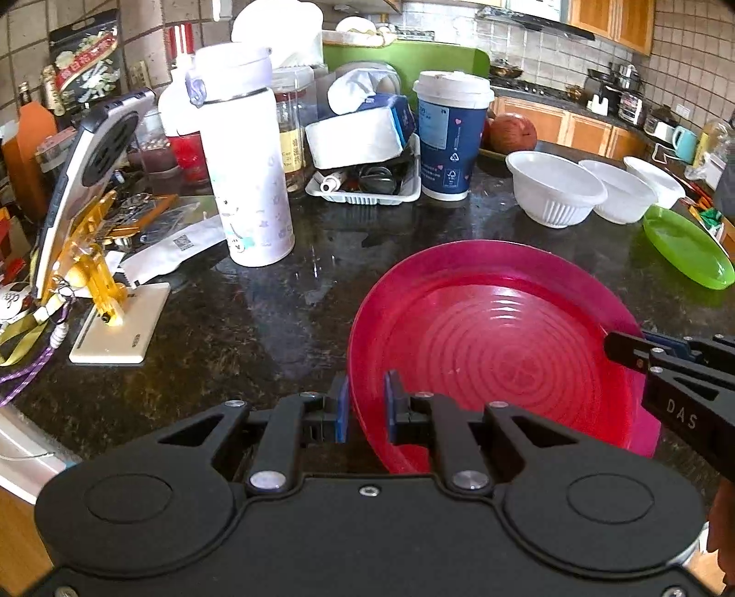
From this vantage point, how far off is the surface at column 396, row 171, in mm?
394 mm
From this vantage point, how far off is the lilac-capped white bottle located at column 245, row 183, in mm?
250 mm
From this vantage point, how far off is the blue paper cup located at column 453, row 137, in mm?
334 mm
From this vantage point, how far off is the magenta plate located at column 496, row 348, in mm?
186 mm
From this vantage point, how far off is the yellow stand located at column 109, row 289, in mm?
225 mm
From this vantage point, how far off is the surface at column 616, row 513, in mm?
41 mm
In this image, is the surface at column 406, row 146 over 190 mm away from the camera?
yes
